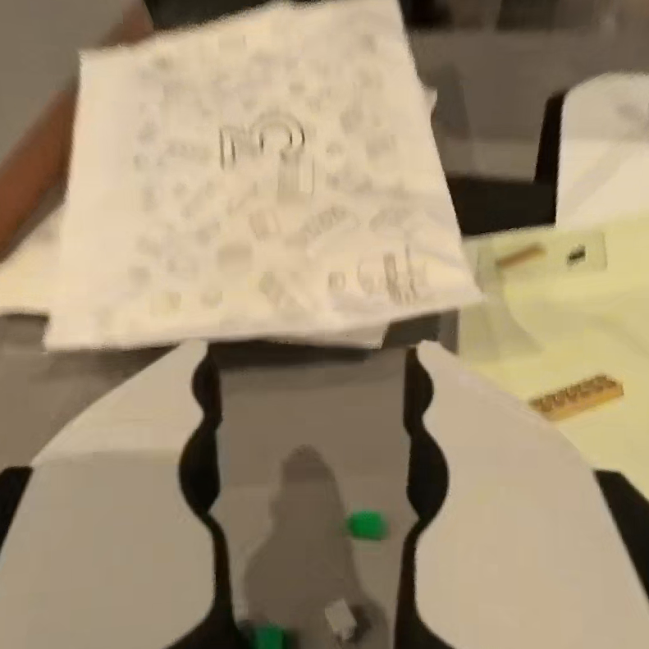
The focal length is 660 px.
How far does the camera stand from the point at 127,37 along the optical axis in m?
0.466

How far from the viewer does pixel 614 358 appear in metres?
0.263

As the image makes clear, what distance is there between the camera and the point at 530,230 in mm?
325

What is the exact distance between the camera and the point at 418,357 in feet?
0.393

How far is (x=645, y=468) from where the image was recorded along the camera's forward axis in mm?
232

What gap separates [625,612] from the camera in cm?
7.0

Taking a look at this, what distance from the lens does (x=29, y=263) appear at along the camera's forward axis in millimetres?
327
